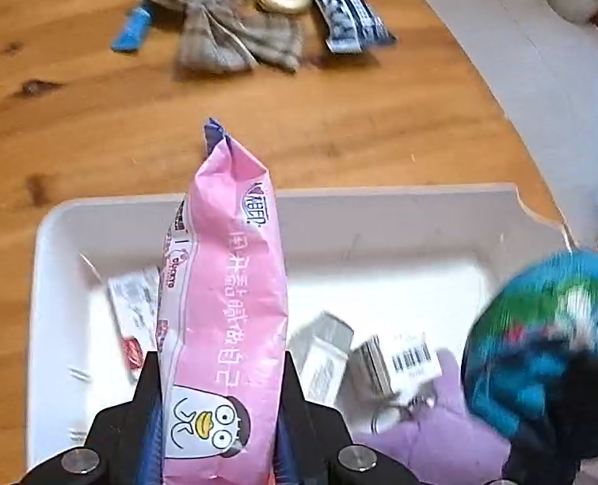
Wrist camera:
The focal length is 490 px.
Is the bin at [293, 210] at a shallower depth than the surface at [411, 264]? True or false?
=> True
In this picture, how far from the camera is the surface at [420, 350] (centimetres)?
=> It's 25.7 centimetres away.
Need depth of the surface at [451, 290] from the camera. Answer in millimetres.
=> That's 322 millimetres.
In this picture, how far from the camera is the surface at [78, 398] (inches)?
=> 9.7 inches.
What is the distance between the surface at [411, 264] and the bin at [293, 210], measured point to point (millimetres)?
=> Roughly 97 millimetres in a straight line.
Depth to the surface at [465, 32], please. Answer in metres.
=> Close to 1.350 metres.
